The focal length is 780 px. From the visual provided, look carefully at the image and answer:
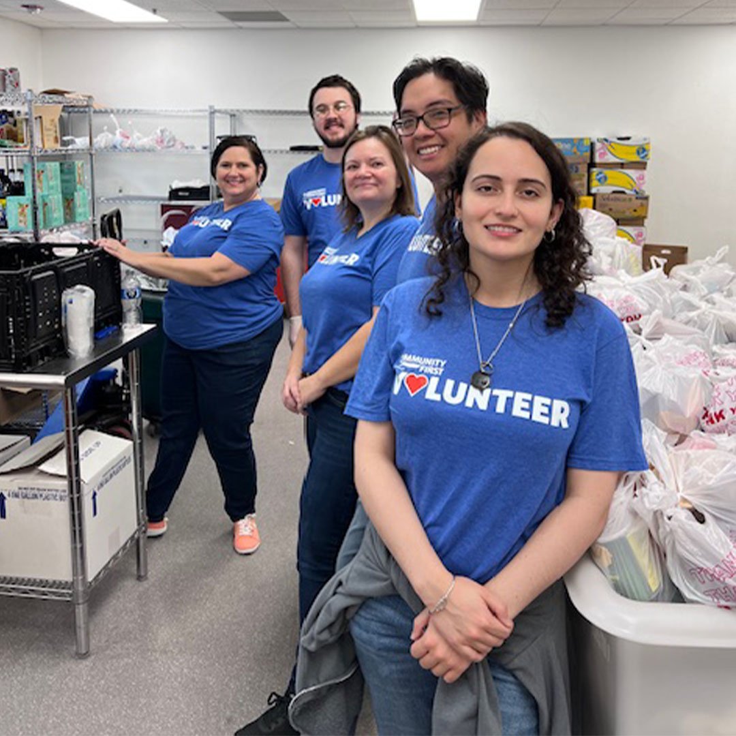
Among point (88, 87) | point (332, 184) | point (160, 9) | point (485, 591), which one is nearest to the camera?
point (485, 591)

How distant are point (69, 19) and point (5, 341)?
605cm

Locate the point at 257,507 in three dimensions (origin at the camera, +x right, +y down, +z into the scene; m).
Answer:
(-0.46, 0.58, 3.23)

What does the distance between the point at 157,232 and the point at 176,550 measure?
5413 millimetres

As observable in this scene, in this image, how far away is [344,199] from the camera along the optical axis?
194cm

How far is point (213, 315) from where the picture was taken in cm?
261

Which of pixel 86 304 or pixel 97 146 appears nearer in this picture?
pixel 86 304

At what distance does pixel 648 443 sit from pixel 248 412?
171 centimetres

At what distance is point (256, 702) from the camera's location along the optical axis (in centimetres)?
203

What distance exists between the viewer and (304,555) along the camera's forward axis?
181 cm

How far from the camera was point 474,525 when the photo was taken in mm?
1121

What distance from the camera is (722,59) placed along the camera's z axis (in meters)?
6.90

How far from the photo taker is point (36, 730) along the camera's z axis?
6.25 feet

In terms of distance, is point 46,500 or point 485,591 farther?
point 46,500

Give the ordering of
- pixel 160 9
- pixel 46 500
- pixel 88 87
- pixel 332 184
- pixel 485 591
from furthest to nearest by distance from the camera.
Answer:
pixel 88 87
pixel 160 9
pixel 332 184
pixel 46 500
pixel 485 591

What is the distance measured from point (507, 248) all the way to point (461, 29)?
659cm

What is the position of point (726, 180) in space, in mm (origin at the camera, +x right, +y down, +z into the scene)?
(3302, -1728, 7148)

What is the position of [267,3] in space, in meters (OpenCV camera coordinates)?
(-0.78, -2.82, 6.00)

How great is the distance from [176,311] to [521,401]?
5.94 ft

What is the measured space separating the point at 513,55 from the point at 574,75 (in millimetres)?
577

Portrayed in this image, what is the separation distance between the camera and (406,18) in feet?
21.7

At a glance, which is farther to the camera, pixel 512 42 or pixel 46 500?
pixel 512 42

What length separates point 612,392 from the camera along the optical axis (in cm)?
108
